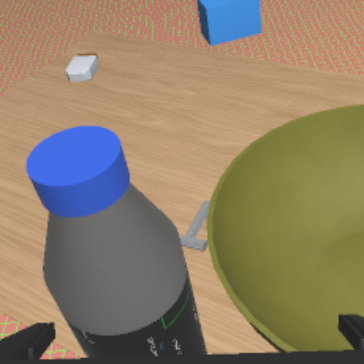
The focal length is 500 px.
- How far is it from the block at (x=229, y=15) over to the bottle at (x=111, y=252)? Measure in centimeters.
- 41.9 centimetres.
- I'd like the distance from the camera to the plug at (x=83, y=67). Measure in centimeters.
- 51.7 centimetres.
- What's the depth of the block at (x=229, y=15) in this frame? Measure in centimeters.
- 52.5 centimetres.
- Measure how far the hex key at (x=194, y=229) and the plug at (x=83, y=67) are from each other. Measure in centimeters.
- 26.2 centimetres.
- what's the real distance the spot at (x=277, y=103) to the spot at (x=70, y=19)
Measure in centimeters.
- 33.9 centimetres.
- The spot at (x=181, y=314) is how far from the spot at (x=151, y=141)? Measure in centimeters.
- 24.9 centimetres.
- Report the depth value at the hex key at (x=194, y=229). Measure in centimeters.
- 33.0 centimetres.
